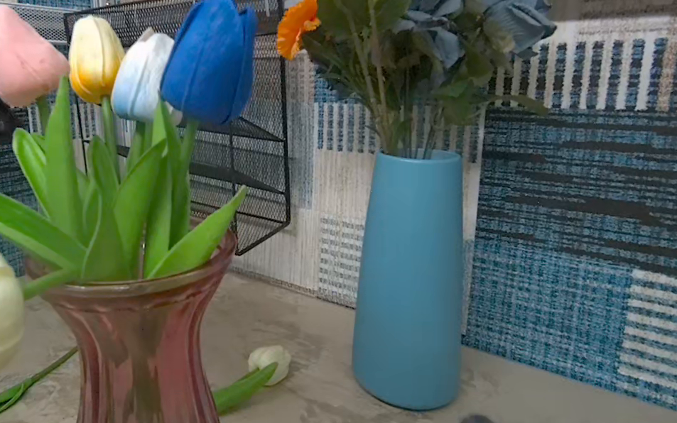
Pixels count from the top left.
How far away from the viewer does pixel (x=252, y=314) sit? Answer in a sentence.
The distance from the camera to pixel (x=252, y=314) is 62.7 centimeters.

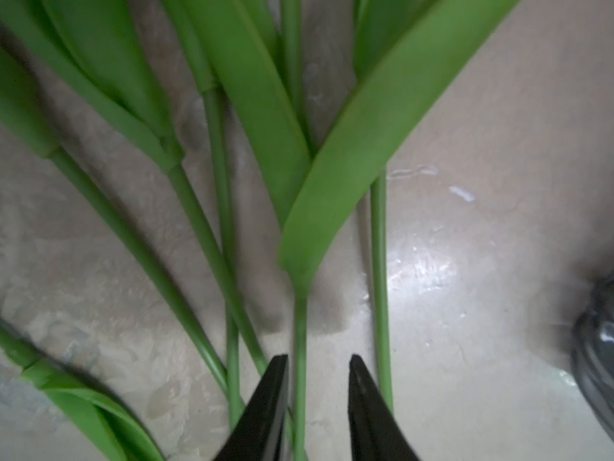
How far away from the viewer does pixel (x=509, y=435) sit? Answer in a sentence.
The distance from the camera to pixel (x=509, y=435) is 12.8 centimeters.

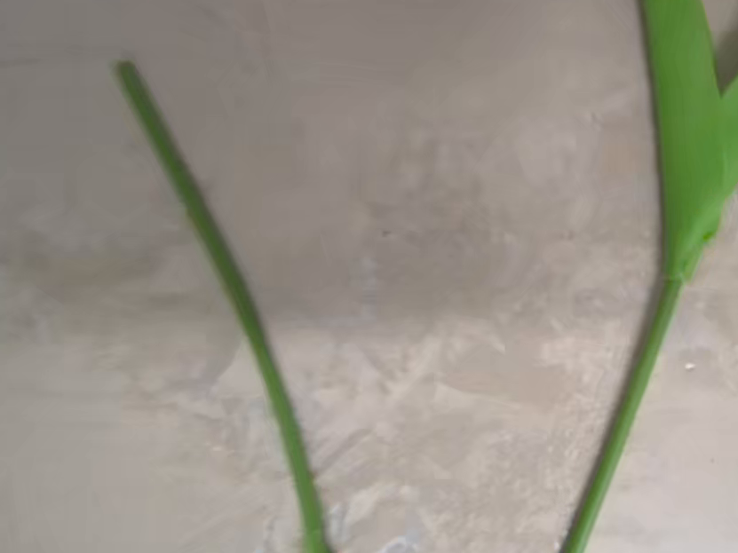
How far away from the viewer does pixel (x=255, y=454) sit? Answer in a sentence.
The distance from the camera to pixel (x=255, y=454) is 19.5 centimeters.

